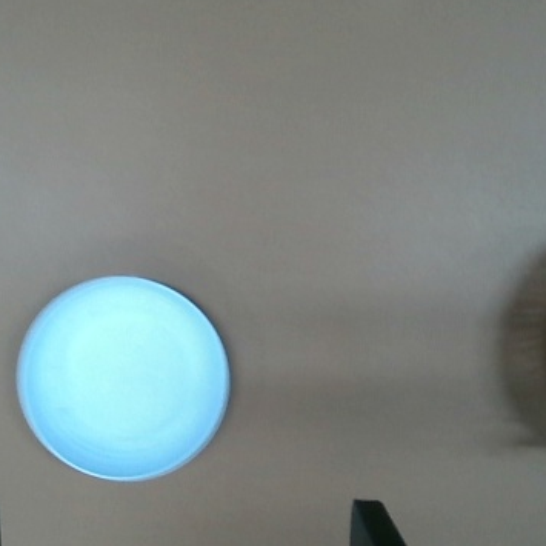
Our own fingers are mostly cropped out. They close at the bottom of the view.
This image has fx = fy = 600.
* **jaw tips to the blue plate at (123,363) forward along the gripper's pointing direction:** 17 inches
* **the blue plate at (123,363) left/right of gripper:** left
